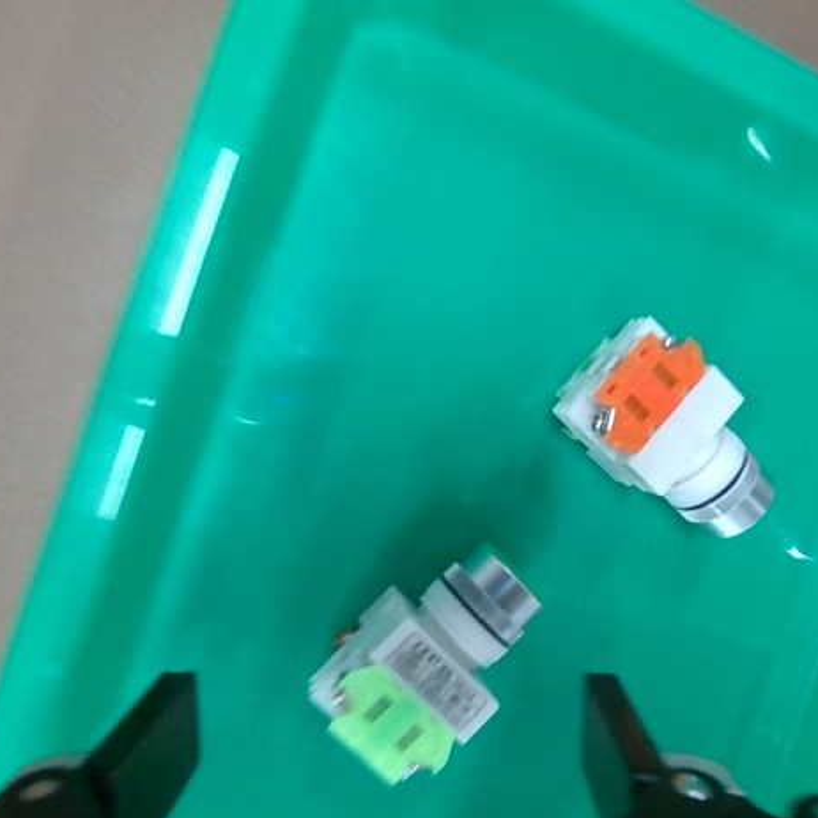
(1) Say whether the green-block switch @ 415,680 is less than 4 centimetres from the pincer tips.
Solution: yes
